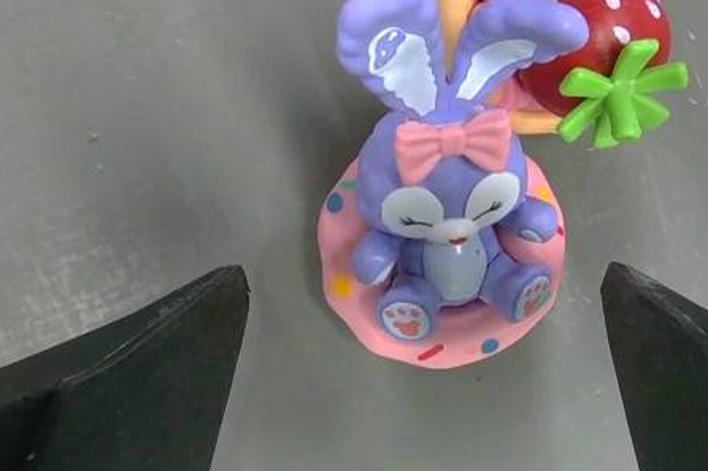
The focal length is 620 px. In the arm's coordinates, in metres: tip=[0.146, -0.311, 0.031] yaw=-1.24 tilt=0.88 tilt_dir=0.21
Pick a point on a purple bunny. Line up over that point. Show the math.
Purple bunny: at (443, 160)
Spot straight below the gripper: (421, 282)
Gap right in the picture ~ 0.001 m
Gap up in the picture ~ 0.026 m
Picture right, in the arm's axes = (cos(yaw), sin(yaw)) = (cos(-1.24), sin(-1.24)) = (0.325, -0.946)
Picture up, in the arm's axes = (-sin(yaw), cos(yaw)) = (0.946, 0.325)
Move = gap right * picture right + gap up * picture up = 0.001 * (0.325, -0.946) + 0.026 * (0.946, 0.325) = (0.025, 0.008) m
New position = tip + move = (0.146, -0.311) + (0.025, 0.008) = (0.171, -0.303) m
Distance to move = sqrt(0.025**2 + 0.008**2) = 0.026 m
Lined up before the move (within 0.02 m)? 0.026 >= 0.02, so no
